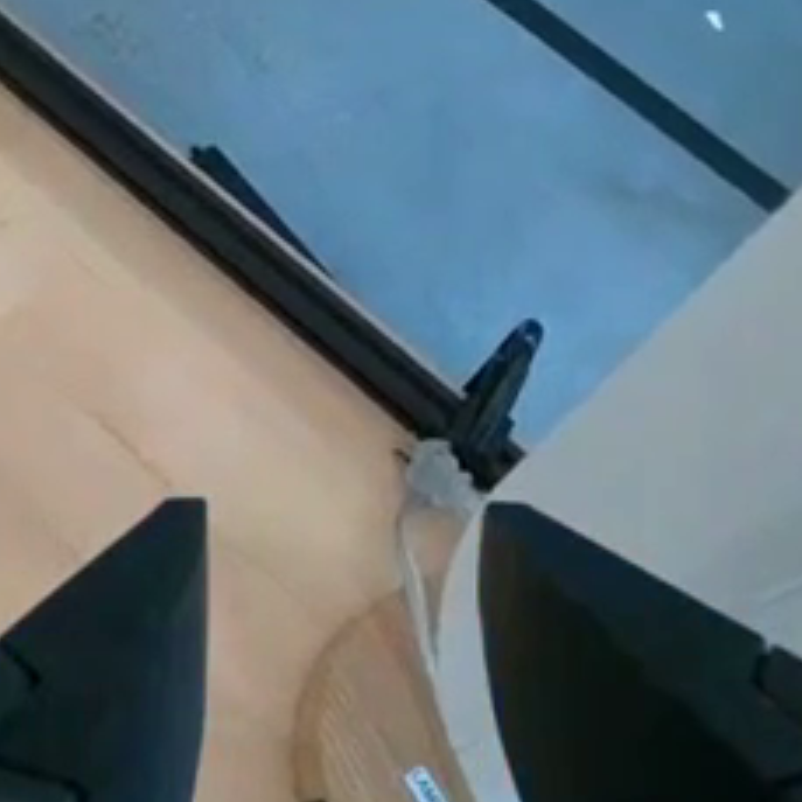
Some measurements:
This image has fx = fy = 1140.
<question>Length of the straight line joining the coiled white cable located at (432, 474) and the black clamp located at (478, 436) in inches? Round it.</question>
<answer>About 1 inch.</answer>
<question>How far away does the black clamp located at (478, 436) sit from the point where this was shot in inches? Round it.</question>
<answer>About 20 inches.</answer>
